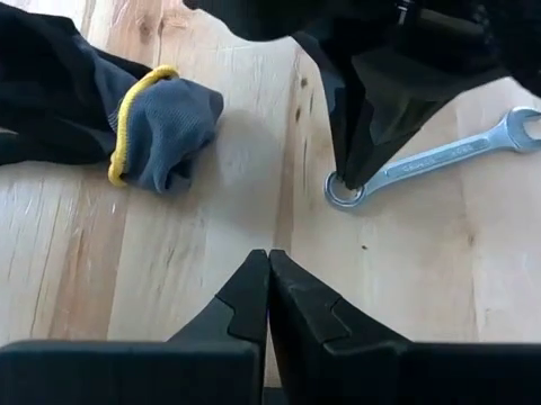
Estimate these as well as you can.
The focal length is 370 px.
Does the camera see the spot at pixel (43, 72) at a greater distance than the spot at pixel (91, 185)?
No
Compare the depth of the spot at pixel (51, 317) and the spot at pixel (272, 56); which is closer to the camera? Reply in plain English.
The nearer one is the spot at pixel (51, 317).
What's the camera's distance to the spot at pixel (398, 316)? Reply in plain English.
Maybe 18.2 centimetres.
